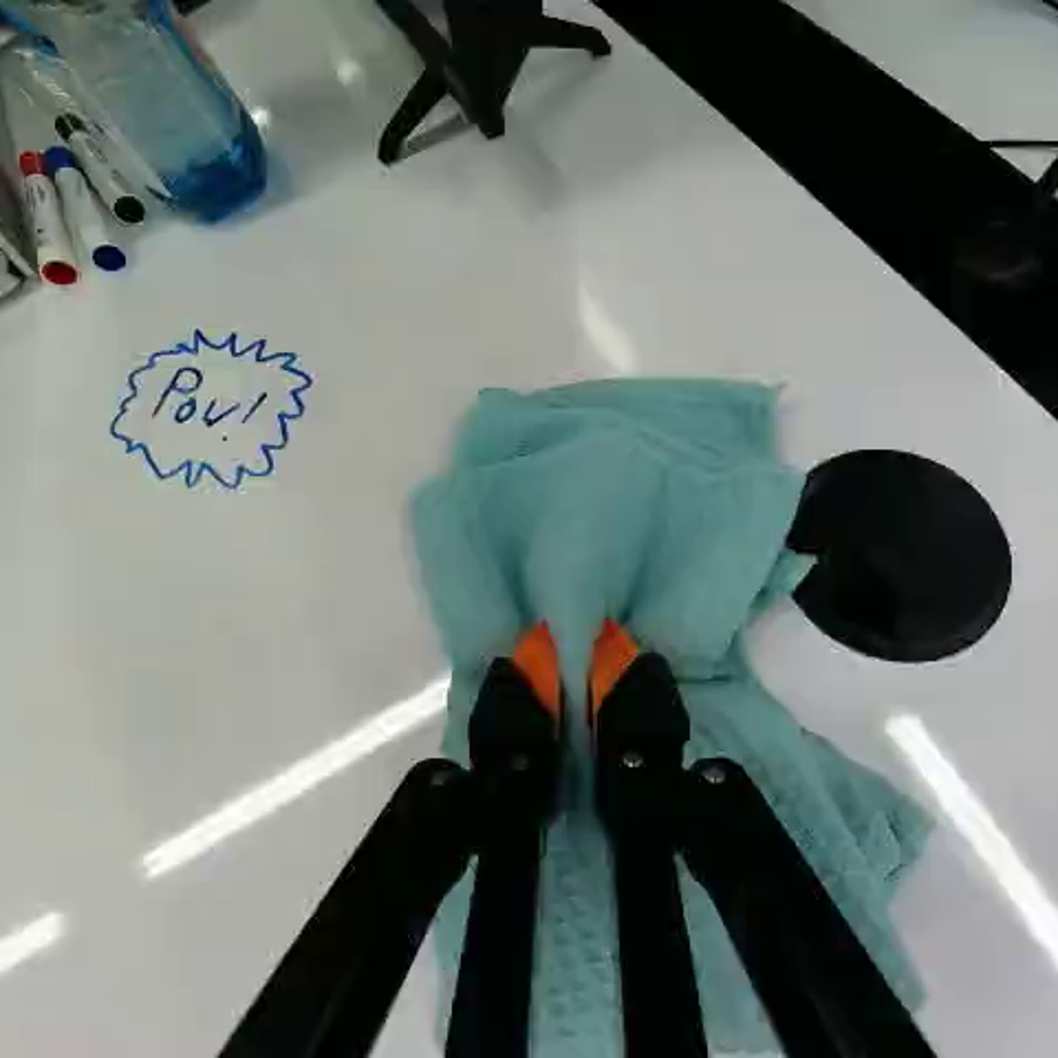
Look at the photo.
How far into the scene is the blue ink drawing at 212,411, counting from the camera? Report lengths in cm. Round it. 27 centimeters
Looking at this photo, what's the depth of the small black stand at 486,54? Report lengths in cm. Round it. 22 centimeters
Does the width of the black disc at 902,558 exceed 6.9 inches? No
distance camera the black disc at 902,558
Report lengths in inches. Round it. 8 inches
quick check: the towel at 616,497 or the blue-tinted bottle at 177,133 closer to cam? The towel
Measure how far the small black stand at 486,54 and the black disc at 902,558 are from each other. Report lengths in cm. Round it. 28 centimeters
